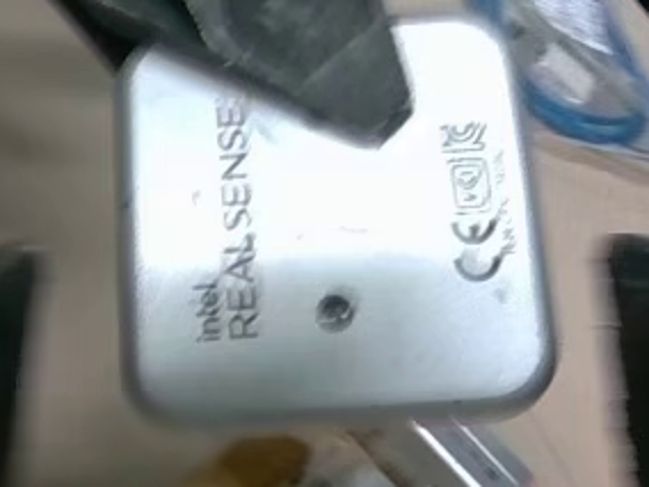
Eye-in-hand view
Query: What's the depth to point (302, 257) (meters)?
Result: 0.092 m.
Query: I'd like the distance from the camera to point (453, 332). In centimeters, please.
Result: 9.3 cm.
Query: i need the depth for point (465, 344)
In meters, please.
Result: 0.093 m.
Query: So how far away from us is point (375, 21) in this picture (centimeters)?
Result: 9.2 cm.
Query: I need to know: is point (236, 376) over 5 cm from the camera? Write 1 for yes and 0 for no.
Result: 1
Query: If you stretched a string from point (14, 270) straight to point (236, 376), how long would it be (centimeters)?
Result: 2.4 cm.
